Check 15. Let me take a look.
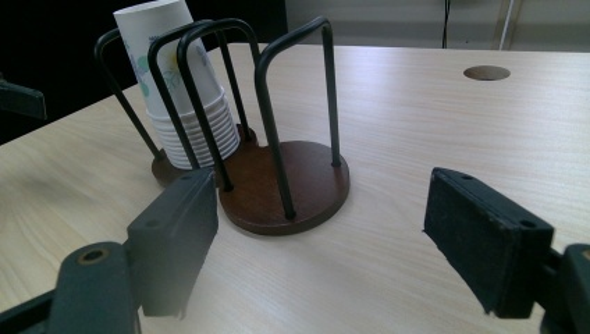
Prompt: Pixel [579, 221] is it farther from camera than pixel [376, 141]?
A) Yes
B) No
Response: B

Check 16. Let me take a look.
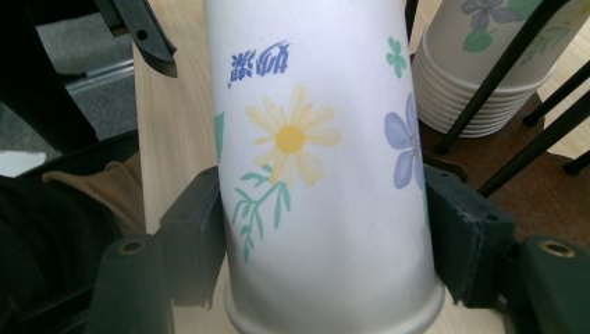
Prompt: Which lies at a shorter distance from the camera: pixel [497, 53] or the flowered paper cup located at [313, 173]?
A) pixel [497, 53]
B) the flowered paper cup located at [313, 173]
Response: B

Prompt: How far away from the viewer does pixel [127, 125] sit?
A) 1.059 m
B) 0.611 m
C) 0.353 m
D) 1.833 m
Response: A

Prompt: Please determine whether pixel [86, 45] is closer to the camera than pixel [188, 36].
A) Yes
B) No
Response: B

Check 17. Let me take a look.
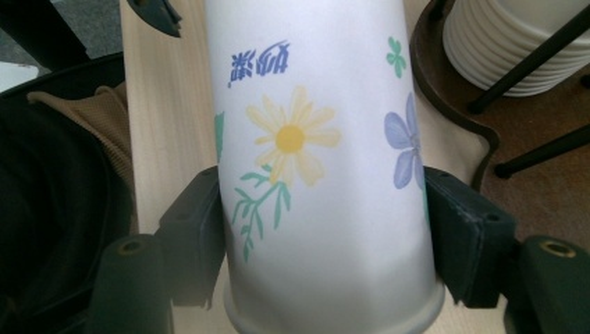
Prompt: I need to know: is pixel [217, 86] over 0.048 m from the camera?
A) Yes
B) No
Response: A

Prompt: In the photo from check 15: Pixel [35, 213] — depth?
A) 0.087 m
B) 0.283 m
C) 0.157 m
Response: B

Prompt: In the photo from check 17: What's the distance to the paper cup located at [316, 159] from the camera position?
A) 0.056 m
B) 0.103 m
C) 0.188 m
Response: A

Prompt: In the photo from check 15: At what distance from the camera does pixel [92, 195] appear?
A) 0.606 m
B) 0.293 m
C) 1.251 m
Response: B

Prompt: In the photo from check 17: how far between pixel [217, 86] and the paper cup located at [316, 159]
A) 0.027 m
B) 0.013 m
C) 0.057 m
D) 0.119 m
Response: A

